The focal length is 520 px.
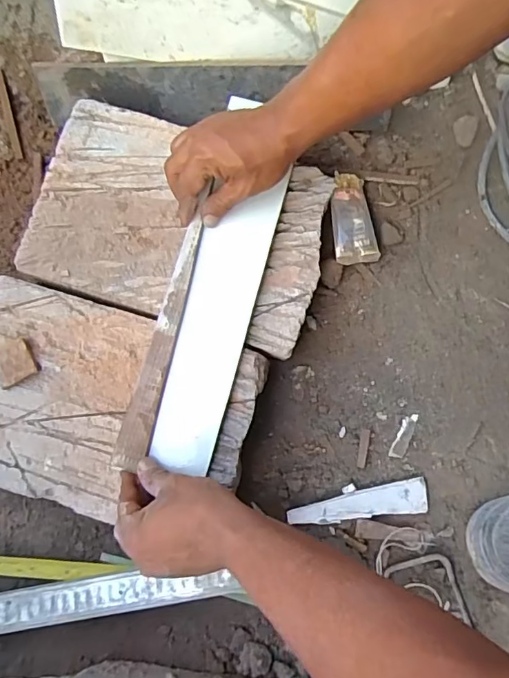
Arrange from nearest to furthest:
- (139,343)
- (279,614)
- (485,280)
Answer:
(279,614), (139,343), (485,280)

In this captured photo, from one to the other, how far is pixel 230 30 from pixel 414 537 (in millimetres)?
564

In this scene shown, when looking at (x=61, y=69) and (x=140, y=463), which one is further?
(x=61, y=69)

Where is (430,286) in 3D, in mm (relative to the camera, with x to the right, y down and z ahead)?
(201, -60, 591)

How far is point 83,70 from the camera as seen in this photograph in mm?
563

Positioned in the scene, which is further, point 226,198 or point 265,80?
point 265,80

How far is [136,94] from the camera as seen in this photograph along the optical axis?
22.99 inches

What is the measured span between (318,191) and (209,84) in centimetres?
17.4

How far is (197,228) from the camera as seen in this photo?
51.3cm

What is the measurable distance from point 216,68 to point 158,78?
0.214ft

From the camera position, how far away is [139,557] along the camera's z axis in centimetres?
40.3

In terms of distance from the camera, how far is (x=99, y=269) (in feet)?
1.736

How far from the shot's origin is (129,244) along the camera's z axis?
533 mm

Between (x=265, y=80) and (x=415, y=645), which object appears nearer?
(x=415, y=645)

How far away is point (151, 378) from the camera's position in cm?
48.9

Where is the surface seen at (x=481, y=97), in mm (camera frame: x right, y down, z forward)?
(273, -290, 619)

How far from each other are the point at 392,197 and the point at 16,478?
503 millimetres

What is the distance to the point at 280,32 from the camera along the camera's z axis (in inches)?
21.43

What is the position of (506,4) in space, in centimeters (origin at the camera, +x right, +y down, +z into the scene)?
(15.6, -20.8, 32.0)

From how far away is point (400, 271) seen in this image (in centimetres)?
59.6

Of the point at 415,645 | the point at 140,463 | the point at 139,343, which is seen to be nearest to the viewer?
the point at 415,645

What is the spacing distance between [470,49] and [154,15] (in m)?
0.324

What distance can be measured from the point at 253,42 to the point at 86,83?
0.623 ft
